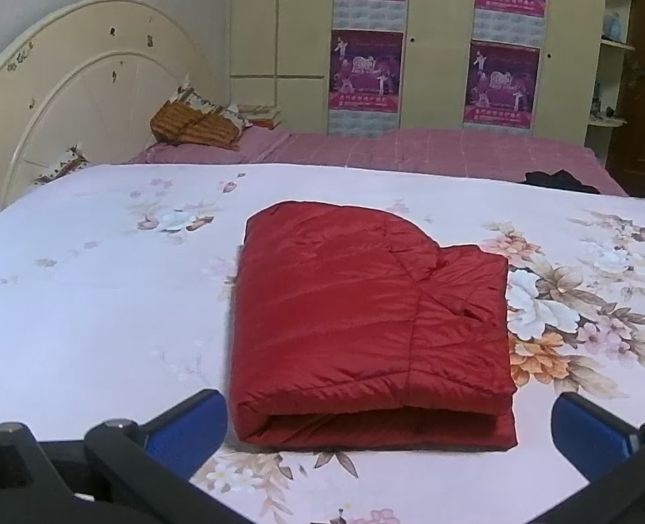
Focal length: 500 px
camera-to-surface at column 644, row 187 minus camera-to-red quilted jacket at column 367, row 331 (centimetres)?
Answer: Around 290.3 centimeters.
camera-to-surface at column 367, row 184 minus camera-to-surface at column 543, row 373 (centimetres)?
Answer: Around 48.4 centimeters.
camera-to-surface at column 249, row 315 minus camera-to-surface at column 418, row 448 (centimetres)?
Answer: Around 8.8 centimeters.
Can you tell if the surface at column 410, row 95 is more than 700 centimeters away from the camera? Yes or no?
Answer: No.
what depth is the surface at column 352, row 183 at
(Unit: centimetres)
Answer: Around 92.5 centimeters.
Q: distance between the surface at column 249, row 315 and the red quilted jacket at column 367, row 331 (centimetres)?
Answer: Around 11.3 centimeters.
